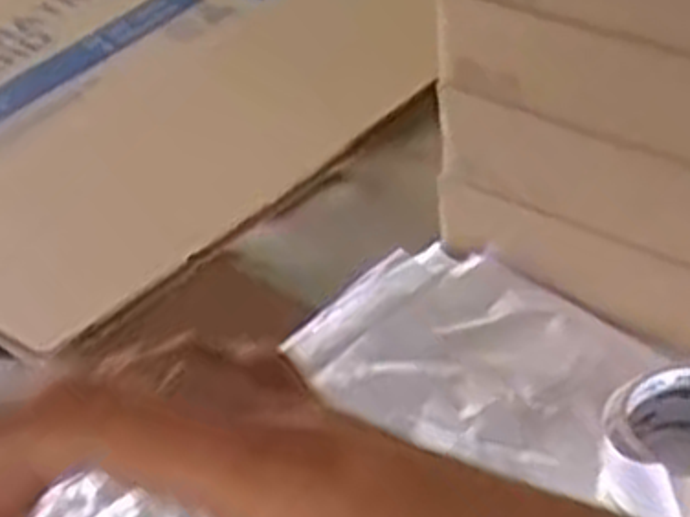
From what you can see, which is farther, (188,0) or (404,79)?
(188,0)

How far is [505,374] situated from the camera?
31.73 inches

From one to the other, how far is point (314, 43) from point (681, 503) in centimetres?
47.9

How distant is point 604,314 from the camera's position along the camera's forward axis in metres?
0.83

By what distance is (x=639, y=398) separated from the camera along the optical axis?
724 mm

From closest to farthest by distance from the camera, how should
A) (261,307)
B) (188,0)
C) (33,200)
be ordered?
1. (261,307)
2. (33,200)
3. (188,0)

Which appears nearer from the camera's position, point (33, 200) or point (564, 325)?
point (564, 325)

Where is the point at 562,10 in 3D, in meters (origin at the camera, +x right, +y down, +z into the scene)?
(0.118, -0.134, 0.755)

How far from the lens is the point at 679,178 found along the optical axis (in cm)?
76.3

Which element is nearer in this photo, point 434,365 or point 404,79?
point 434,365

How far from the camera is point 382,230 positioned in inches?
35.91

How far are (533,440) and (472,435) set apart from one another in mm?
34

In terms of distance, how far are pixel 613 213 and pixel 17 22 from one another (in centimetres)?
60.8

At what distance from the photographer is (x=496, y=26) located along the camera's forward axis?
2.575 feet

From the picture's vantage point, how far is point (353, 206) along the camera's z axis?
0.94 meters

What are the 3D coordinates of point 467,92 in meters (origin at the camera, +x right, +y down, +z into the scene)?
(0.072, -0.098, 0.822)

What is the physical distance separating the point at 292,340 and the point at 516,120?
18.5 cm

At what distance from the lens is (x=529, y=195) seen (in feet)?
2.72

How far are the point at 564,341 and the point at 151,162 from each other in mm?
352

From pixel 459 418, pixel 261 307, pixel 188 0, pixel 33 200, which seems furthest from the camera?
pixel 188 0

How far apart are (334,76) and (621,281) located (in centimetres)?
30.1

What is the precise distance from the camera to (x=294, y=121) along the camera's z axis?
1015mm

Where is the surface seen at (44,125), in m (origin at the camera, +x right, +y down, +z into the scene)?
(-0.221, -0.098, 1.016)
